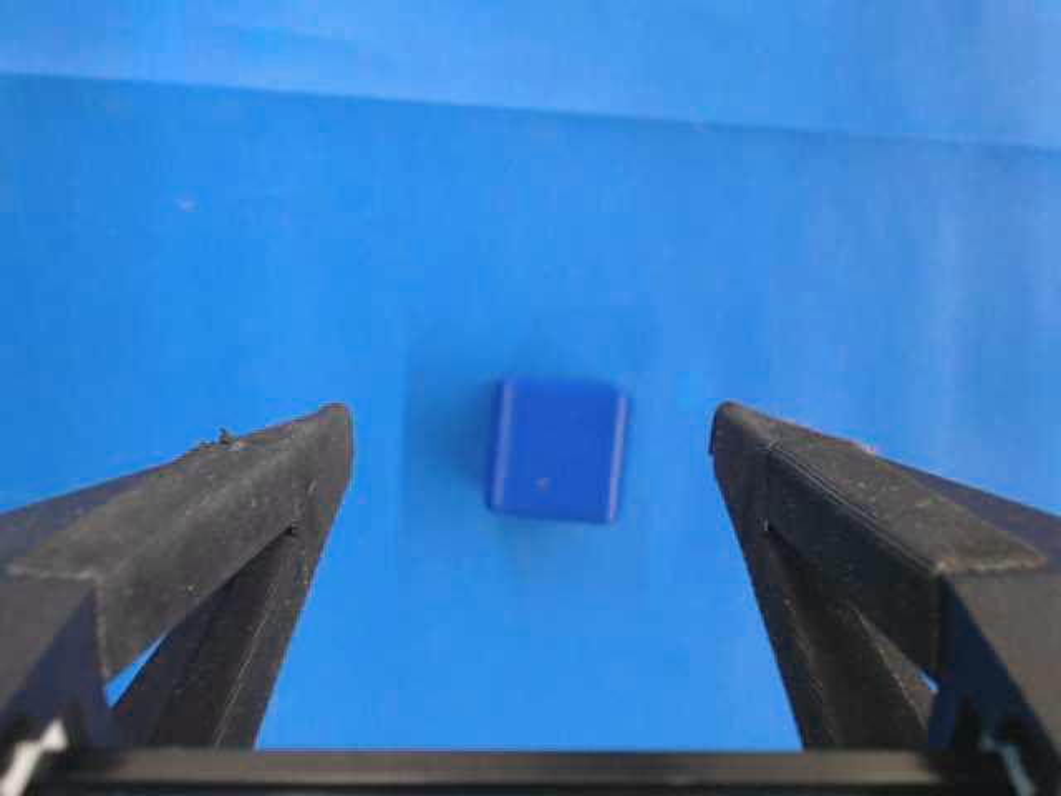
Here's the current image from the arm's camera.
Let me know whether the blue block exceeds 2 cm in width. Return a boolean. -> true
